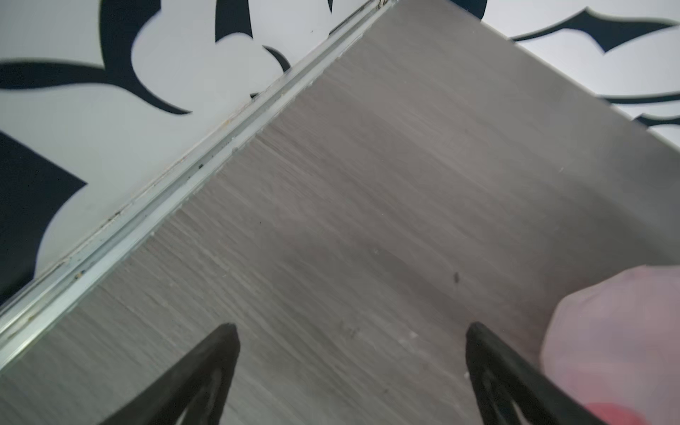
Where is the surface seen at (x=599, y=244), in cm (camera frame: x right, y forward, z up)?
(25.4, 24.0, -3.9)

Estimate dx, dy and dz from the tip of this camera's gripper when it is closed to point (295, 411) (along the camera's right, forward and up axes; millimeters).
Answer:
(-33, 56, -72)

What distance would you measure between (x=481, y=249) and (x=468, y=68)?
224mm

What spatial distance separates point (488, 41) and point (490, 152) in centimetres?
18.4

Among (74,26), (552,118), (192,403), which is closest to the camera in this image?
(192,403)

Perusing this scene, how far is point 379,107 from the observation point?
0.257 metres

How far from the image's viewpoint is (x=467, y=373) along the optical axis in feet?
0.575

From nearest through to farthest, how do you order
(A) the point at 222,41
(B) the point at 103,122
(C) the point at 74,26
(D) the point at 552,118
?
(C) the point at 74,26 < (B) the point at 103,122 < (A) the point at 222,41 < (D) the point at 552,118

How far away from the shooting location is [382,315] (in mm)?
180

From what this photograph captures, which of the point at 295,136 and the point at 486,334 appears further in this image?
the point at 295,136

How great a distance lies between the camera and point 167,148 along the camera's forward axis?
0.229m

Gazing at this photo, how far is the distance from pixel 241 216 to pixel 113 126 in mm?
114

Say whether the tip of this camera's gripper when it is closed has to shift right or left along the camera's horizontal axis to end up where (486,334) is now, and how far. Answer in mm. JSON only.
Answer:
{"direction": "right", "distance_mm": 50}

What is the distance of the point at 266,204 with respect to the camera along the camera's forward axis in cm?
19.6

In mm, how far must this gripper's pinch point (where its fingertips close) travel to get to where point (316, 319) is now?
85

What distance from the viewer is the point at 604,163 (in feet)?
0.940

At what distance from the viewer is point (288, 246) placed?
18.6cm

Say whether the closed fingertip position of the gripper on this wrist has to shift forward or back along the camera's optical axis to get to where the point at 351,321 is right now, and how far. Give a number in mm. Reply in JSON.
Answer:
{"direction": "forward", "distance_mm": 81}

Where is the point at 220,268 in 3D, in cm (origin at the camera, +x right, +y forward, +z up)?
(-9.3, 17.3, -4.4)

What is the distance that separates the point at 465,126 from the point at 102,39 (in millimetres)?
311

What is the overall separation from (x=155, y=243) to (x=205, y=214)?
0.036 m

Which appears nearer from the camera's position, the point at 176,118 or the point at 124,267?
the point at 124,267

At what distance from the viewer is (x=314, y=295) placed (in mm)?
177

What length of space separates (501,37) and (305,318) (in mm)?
433

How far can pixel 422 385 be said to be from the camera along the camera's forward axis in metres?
0.168

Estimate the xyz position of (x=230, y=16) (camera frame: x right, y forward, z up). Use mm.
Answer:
(-105, 210, 155)

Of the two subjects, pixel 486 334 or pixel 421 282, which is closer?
pixel 486 334
